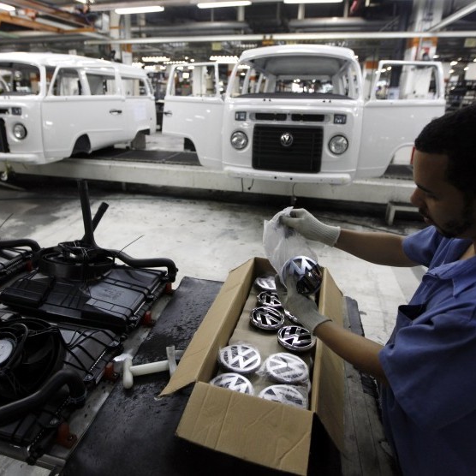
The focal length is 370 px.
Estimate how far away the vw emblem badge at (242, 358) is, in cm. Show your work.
Edges: (217, 359), (261, 359)
Physical size ≈ 18.9 cm
Apparent size = 261 − 217 = 44 px
Depth = focal length × physical size / apparent size = 370 × 18.9 / 44 = 158.9 cm
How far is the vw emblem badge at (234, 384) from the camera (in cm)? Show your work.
Edges: (210, 381), (253, 393)
Physical size ≈ 17.6 cm
Apparent size = √((253 − 210)² + (393 − 381)²) = 45 px
Depth = focal length × physical size / apparent size = 370 × 17.6 / 45 = 144.7 cm
